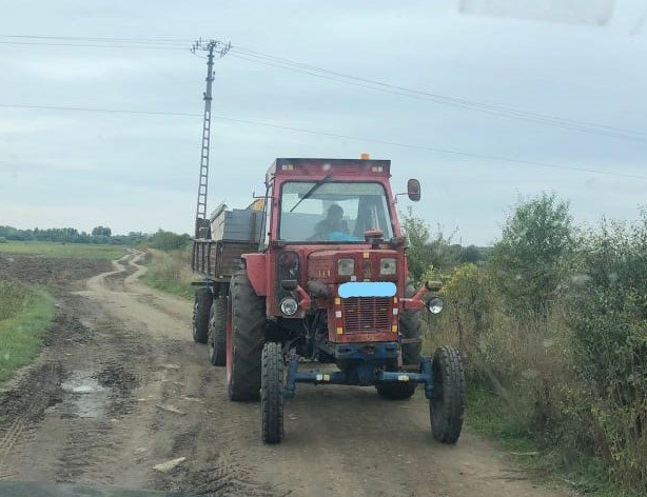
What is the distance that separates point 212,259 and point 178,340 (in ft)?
10.4

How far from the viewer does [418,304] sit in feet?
27.3

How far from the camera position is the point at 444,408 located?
7.59 m

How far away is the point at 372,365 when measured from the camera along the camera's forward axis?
815cm

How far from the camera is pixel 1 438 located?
7573mm

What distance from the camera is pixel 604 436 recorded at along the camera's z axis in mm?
6561

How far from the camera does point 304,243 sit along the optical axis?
8.99 m

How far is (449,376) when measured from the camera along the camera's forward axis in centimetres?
758

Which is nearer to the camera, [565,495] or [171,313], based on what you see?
[565,495]

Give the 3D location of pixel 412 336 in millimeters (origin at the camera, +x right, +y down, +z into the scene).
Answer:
(967, 956, 8938)

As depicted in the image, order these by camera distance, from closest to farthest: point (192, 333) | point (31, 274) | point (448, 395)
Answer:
point (448, 395) → point (192, 333) → point (31, 274)

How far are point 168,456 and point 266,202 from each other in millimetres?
3553

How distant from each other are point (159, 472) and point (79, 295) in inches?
803

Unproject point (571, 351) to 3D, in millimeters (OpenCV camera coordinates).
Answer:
(2227, 922, 7350)

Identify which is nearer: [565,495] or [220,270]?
[565,495]

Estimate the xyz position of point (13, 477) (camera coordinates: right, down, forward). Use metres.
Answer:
(-2.39, 1.77, 6.38)

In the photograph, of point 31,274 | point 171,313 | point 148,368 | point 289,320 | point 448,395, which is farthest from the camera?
point 31,274

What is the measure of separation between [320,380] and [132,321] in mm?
11200

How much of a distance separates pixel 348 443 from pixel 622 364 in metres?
2.64

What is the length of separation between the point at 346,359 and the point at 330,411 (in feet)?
4.79

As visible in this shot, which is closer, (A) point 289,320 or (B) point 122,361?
(A) point 289,320

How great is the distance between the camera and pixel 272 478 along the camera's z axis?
6.56 meters

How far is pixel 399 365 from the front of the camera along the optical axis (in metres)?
8.32
